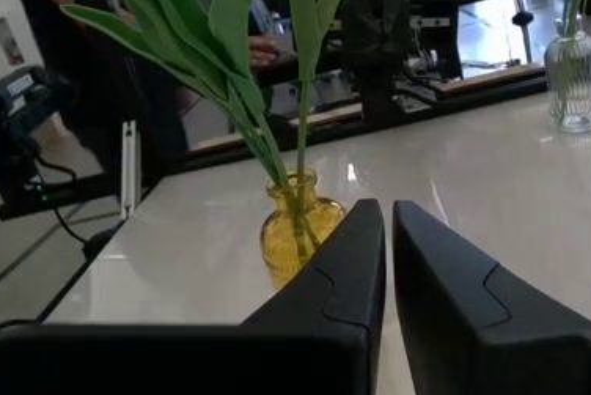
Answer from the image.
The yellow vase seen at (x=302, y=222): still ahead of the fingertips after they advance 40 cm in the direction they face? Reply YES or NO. NO.
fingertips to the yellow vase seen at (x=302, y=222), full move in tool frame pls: Left by 3.5 cm, down by 11.1 cm, forward by 18.7 cm.
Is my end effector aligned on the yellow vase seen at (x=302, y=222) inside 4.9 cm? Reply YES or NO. NO.
